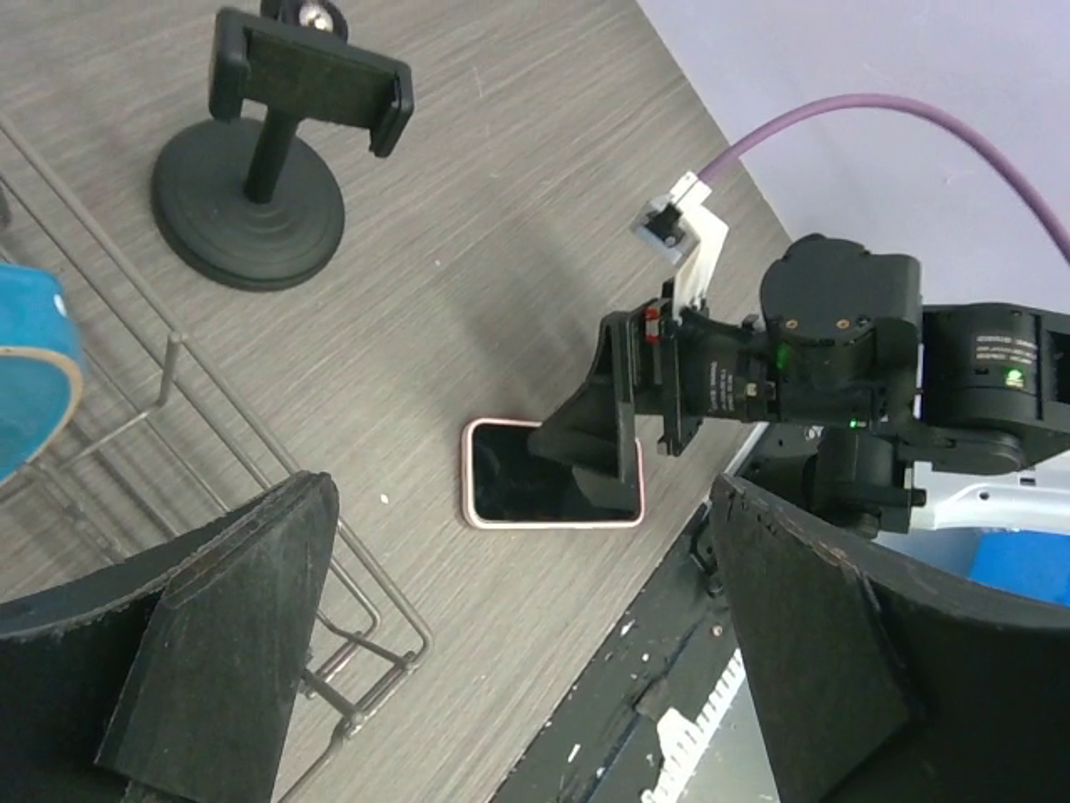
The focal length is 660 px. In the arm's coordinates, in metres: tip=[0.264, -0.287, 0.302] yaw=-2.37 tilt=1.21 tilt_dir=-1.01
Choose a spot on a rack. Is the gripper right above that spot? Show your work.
Rack: pixel (87, 460)
Spot straight below the gripper: (289, 548)
Error right in the image ≈ -0.107 m
Error up in the image ≈ 0.042 m
Image right, in the arm's axes = (cos(yaw), sin(yaw)) = (cos(-2.37), sin(-2.37)) = (-0.717, -0.697)
Image up, in the arm's axes = (-sin(yaw), cos(yaw)) = (0.697, -0.717)
Move = error right × image right + error up × image up = -0.107 × (-0.717, -0.697) + 0.042 × (0.697, -0.717) = (0.106, 0.044) m
Goal = tip + move = (0.264, -0.287) + (0.106, 0.044) = (0.370, -0.243) m
Distance to move = √(0.106² + 0.044²) = 0.115 m
Lined up (within 0.02 m)? 0.115 ≥ 0.02, so no
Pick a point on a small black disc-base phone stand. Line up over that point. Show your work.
Small black disc-base phone stand: pixel (246, 201)
Spot straight below the gripper: (289, 548)
Error right in the image ≈ -0.049 m
Error up in the image ≈ 0.202 m
Image right, in the arm's axes = (cos(yaw), sin(yaw)) = (cos(-2.37), sin(-2.37)) = (-0.717, -0.697)
Image up, in the arm's axes = (-sin(yaw), cos(yaw)) = (0.697, -0.717)
Move = error right × image right + error up × image up = -0.049 × (-0.717, -0.697) + 0.202 × (0.697, -0.717) = (0.176, -0.111) m
Goal = tip + move = (0.264, -0.287) + (0.176, -0.111) = (0.440, -0.398) m
Distance to move = √(0.176² + (-0.111)²) = 0.208 m
Lined up before the move (within 0.02 m)? 0.208 ≥ 0.02, so no
